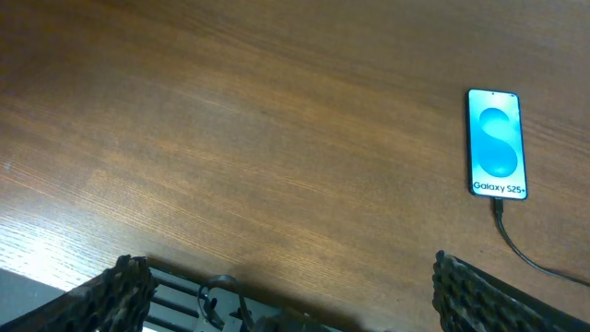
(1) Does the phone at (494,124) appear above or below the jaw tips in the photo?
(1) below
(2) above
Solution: 2
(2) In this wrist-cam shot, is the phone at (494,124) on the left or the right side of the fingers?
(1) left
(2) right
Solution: 2
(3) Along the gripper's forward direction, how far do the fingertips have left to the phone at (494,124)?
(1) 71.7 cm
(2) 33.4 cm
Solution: 2
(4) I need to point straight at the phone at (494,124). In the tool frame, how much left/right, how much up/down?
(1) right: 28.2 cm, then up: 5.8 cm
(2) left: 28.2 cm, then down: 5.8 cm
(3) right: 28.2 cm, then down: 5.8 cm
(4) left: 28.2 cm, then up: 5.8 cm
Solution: 3
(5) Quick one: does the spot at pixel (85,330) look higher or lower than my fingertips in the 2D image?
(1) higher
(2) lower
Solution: 2
